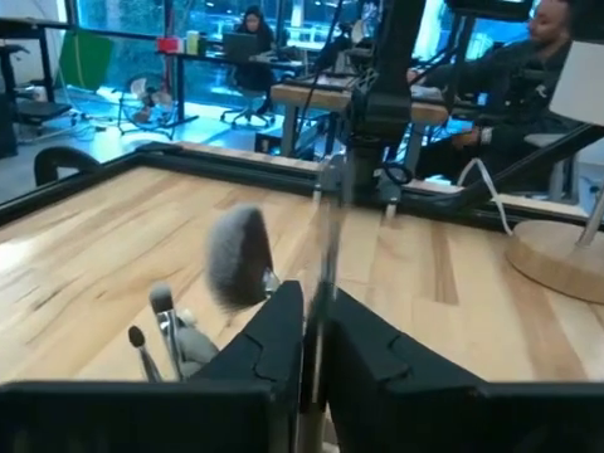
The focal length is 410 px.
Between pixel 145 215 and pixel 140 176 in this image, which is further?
pixel 140 176

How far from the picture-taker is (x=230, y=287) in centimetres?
18.5

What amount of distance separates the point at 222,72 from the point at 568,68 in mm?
4181

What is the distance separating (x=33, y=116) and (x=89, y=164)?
3727mm

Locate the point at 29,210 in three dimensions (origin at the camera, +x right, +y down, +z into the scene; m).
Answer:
(-0.338, -0.020, 0.480)

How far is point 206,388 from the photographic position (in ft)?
0.114

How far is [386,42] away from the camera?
1.691ft

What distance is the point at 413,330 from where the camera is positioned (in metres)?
0.363

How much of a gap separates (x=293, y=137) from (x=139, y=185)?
5.060 ft

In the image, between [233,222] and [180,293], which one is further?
[180,293]

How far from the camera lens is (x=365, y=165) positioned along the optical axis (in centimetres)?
60.6

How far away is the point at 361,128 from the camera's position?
0.560 metres

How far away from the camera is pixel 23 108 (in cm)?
355.8

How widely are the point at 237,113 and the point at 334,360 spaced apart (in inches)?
174.87

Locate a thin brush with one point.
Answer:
[329,252]

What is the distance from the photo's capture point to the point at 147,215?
0.510m

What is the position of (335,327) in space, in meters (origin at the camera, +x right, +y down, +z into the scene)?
(0.007, 0.021, 0.083)

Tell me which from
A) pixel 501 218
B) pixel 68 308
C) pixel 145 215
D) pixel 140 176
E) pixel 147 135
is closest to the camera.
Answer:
pixel 68 308
